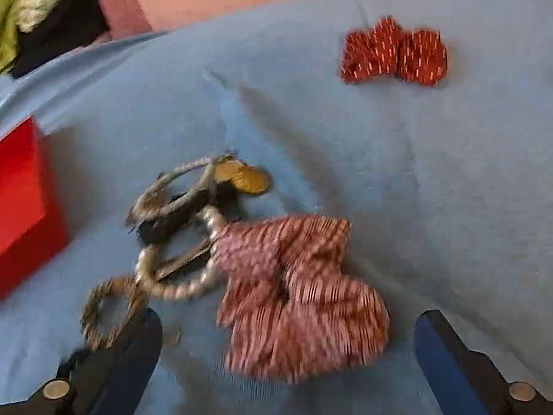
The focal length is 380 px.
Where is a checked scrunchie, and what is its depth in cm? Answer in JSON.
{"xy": [297, 300], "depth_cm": 17.1}
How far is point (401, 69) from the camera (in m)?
0.29
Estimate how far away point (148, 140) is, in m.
0.35
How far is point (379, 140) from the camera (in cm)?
26.7
